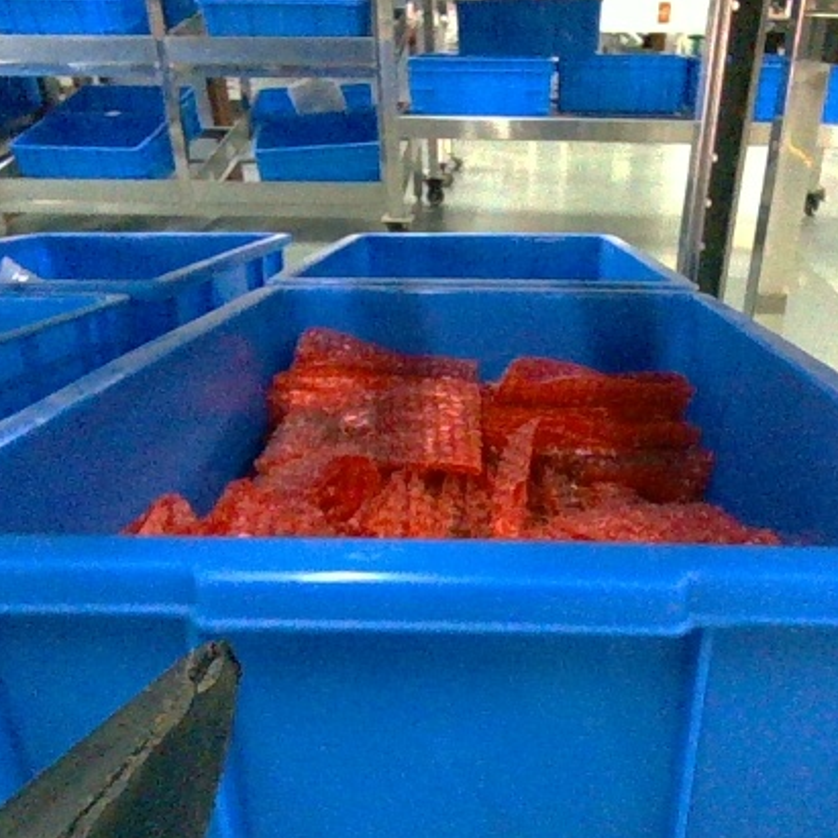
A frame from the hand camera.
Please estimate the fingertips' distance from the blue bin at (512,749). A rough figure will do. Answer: 5 in
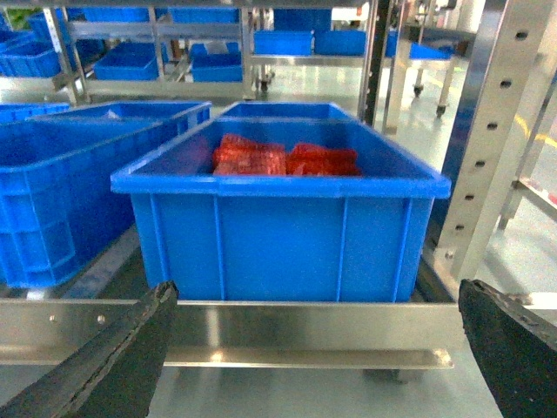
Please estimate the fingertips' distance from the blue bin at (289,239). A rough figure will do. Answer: 11 in
